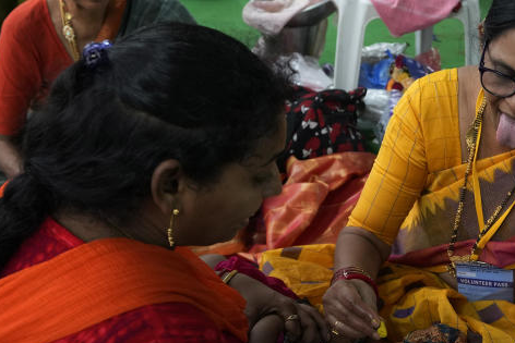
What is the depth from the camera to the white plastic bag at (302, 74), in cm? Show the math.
Edge pixels: (278, 61), (333, 80)
Physical size across the line of sight ≈ 34.5 cm
Size in pixels = √((333 − 278)² + (80 − 61)²) = 58 px
Focal length ≈ 700 px
Distance from the camera = focal length × physical size / size in pixels = 700 × 34.5 / 58 = 416.4 cm
